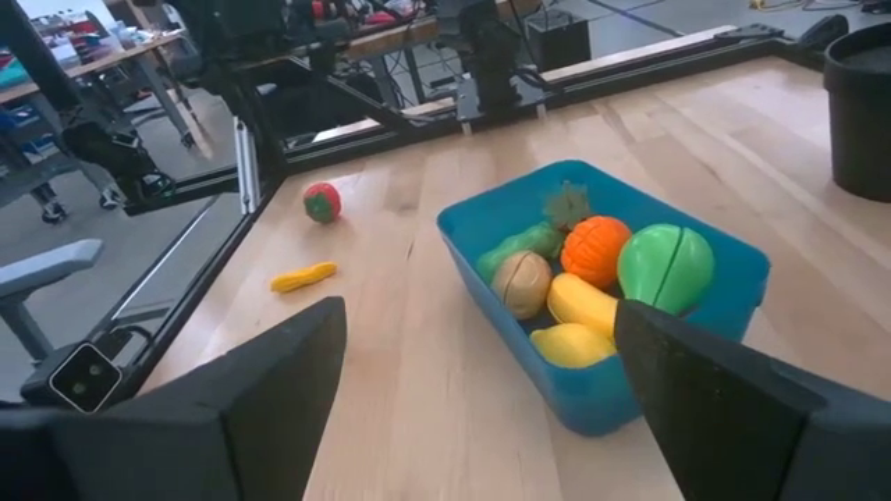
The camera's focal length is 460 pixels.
Comparing the curved yellow banana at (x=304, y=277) and the ridged orange toy, the object at the greater distance from the gripper's fingertips is the curved yellow banana.
For horizontal centring in the image, the shallow rectangular teal-blue plastic tupperware has to move to the left.
The way the curved yellow banana must go, vertically in the frame, to land at the shallow rectangular teal-blue plastic tupperware is down.
